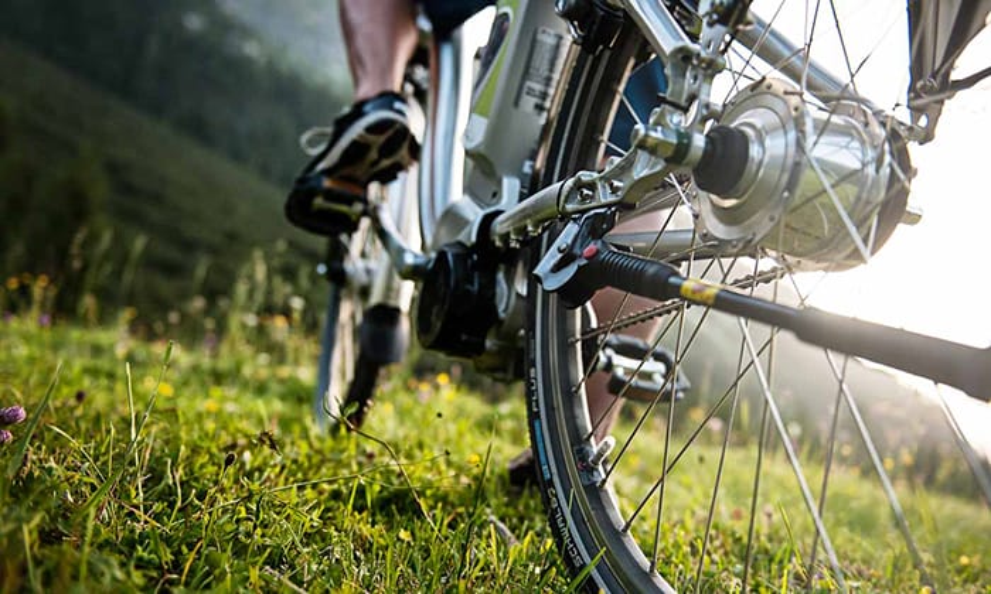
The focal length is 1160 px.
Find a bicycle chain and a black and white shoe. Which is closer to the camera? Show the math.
Bicycle chain: pixel (677, 303), depth ~ 94.6 cm
Black and white shoe: pixel (351, 164), depth ~ 144.3 cm
Compare the depths: 94.6 < 144.3
Answer: bicycle chain
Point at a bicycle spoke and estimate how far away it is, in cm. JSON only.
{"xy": [881, 473], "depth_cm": 70.2}
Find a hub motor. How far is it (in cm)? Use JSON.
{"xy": [802, 178], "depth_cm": 79.1}
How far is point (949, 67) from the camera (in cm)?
82.7
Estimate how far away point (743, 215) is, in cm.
84.3
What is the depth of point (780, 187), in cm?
80.6
